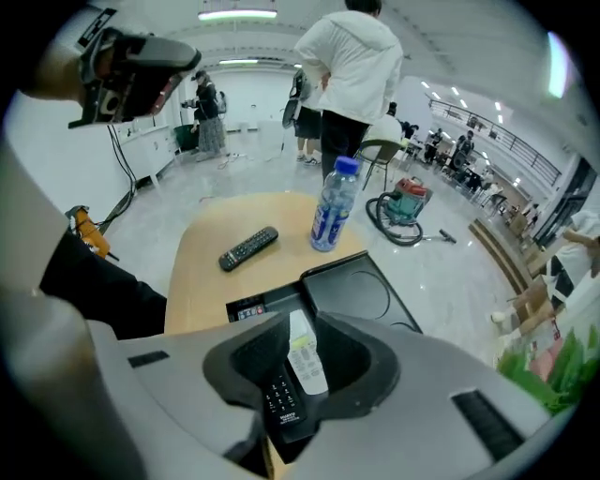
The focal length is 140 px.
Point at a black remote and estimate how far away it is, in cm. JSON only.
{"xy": [248, 248], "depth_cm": 30.9}
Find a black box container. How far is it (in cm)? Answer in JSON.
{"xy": [361, 286], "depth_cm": 21.6}
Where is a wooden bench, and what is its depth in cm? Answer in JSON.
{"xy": [202, 282], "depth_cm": 25.6}
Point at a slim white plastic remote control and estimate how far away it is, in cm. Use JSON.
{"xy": [302, 361], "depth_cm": 18.2}
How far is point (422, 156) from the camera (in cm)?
325.7
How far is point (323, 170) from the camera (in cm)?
97.9
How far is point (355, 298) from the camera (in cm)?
20.2
